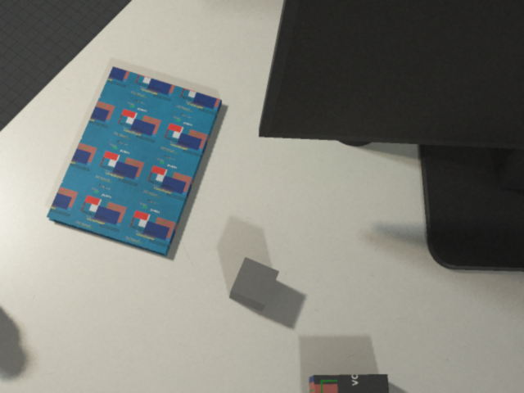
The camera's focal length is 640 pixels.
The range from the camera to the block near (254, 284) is 61.4 cm.
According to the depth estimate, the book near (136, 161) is 67.3 cm from the camera.
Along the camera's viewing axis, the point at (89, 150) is 67.2 cm out.
